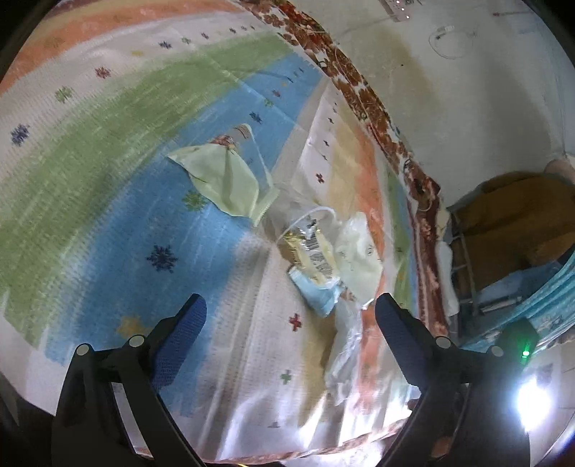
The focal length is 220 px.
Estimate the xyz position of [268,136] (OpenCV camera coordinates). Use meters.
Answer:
(-0.032, -0.142, 0.287)

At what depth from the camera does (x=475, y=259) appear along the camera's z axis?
877 mm

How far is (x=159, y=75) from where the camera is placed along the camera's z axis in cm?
17.4

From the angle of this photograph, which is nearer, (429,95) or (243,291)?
(243,291)

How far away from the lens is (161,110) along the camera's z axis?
0.568 feet

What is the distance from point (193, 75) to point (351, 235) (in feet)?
0.989

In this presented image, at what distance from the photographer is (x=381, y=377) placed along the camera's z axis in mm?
324

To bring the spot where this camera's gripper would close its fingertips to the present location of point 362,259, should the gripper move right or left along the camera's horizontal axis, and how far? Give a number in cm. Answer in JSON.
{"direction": "right", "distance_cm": 8.6}

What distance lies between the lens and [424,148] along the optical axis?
966 mm

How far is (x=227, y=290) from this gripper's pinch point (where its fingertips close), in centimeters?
7.2

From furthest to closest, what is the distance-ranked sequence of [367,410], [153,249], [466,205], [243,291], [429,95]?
1. [466,205]
2. [429,95]
3. [367,410]
4. [243,291]
5. [153,249]

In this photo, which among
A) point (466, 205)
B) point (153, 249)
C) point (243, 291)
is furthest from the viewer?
point (466, 205)

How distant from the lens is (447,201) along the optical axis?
3.793 ft

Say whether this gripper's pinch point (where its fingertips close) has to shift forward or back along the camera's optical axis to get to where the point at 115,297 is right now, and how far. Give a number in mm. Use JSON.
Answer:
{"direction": "back", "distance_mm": 19}

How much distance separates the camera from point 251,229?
217 mm

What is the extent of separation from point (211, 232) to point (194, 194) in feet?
0.125

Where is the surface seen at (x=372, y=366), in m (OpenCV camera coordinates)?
(0.140, 0.221, 0.315)

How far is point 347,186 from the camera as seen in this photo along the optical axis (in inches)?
16.44

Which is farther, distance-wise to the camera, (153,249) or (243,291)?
(243,291)

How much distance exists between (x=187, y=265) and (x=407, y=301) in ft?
1.722

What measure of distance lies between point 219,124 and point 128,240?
0.564ft

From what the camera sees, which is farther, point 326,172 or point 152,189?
point 326,172

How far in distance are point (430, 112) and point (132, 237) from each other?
4.003ft

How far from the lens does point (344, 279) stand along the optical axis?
0.250 meters

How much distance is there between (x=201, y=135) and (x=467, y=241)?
135.3cm

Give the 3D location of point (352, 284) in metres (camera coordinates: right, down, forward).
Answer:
(0.071, 0.055, 0.247)

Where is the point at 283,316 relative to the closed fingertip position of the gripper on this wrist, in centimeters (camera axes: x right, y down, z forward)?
(-0.7, 4.4, 7.9)
